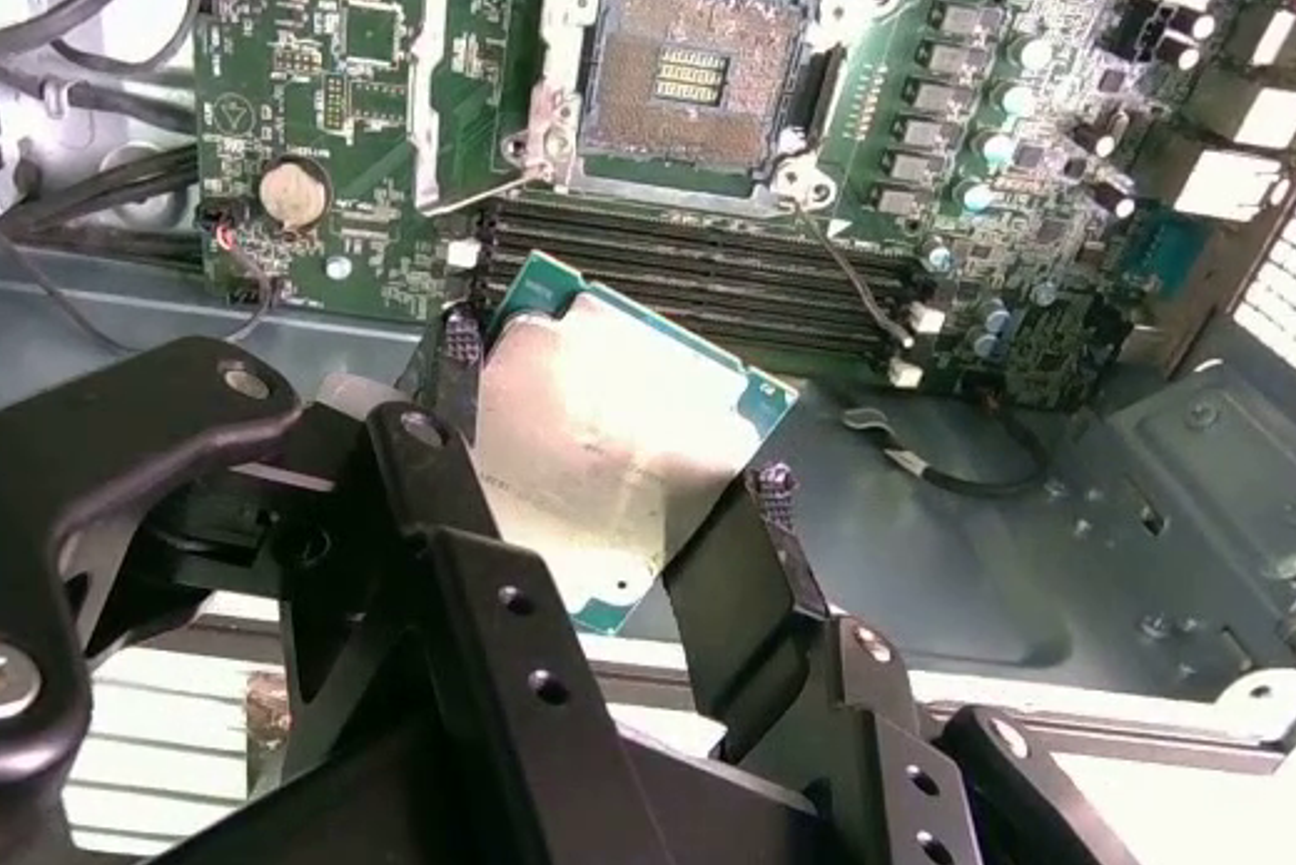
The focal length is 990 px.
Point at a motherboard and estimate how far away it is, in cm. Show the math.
Position in the image: (988, 110)
Endpoints: (200, 150), (1292, 150)
Apparent size = 1292 − 200 = 1092 px
True size ≈ 30.9 cm
Depth = focal length × true size / apparent size = 990 × 30.9 / 1092 = 28.0 cm
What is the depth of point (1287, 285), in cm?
26.5
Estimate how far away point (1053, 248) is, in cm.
31.0
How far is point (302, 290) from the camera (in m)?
0.33
